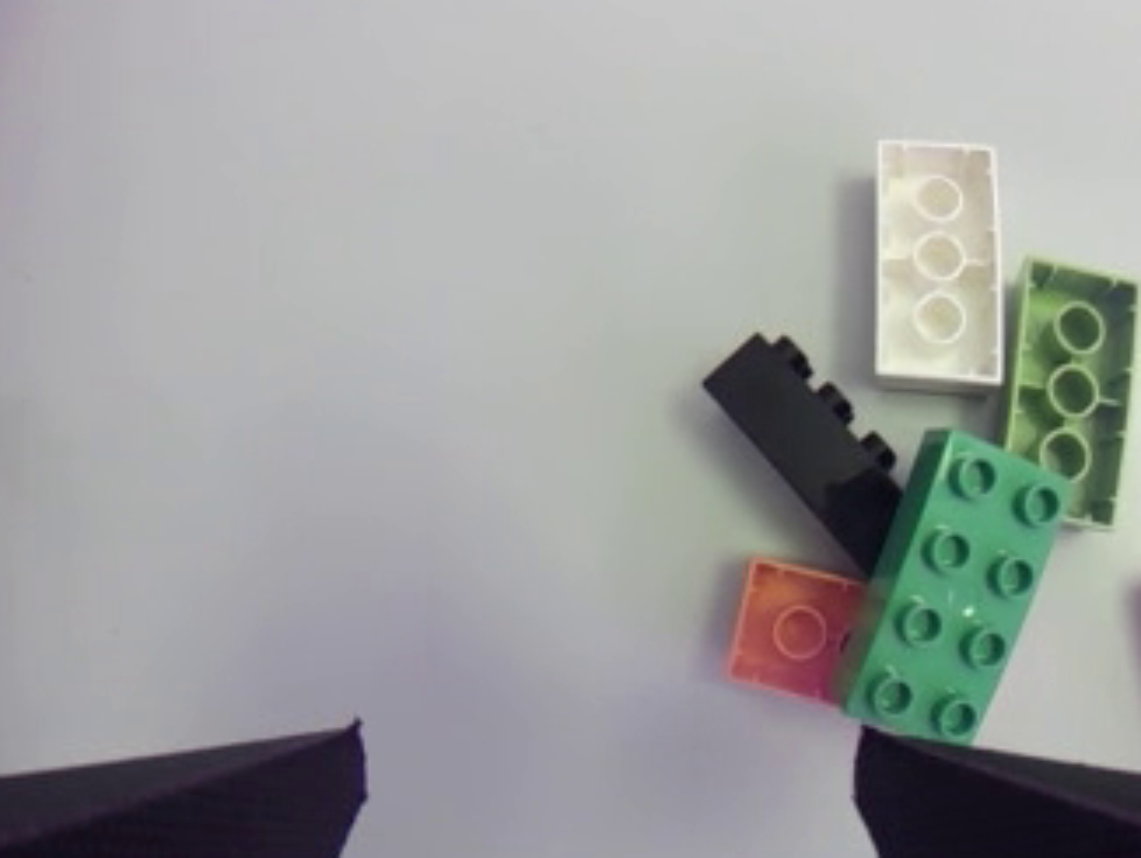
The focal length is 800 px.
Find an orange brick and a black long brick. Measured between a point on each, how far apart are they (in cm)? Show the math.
Orange brick: pixel (796, 628), depth ≈ 19.0 cm
Black long brick: pixel (806, 446), depth ≈ 17.8 cm
Difference in the image plane ≈ 4.3 cm
Depth difference = 19.0 - 17.8 = 1.2 cm
Distance = √(difference in the image plane² + depth difference²) = √(4.3² + 1.2²) = 4.5 cm
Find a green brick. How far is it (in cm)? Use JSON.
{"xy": [964, 583], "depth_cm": 15.3}
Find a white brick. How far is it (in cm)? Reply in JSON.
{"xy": [939, 260], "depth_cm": 17.7}
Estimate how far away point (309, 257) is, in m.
0.26
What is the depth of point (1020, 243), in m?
0.19
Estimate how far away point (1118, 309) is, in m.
0.16
